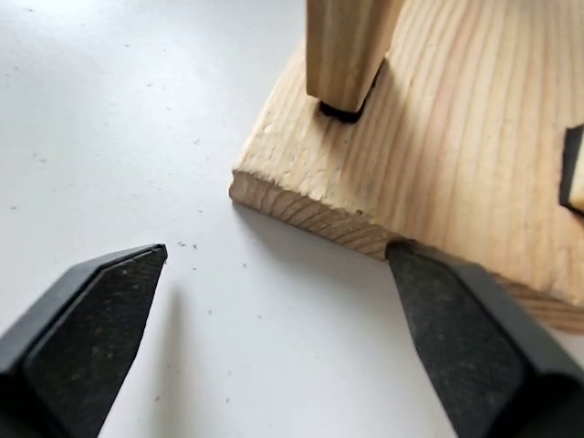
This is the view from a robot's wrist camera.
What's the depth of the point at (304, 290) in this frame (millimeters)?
110
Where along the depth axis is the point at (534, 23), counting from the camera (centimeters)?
13.7
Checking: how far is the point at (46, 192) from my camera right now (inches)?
4.4
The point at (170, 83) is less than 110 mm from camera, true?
No.
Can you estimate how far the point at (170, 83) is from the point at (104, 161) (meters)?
0.051
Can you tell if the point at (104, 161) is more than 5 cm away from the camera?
Yes.
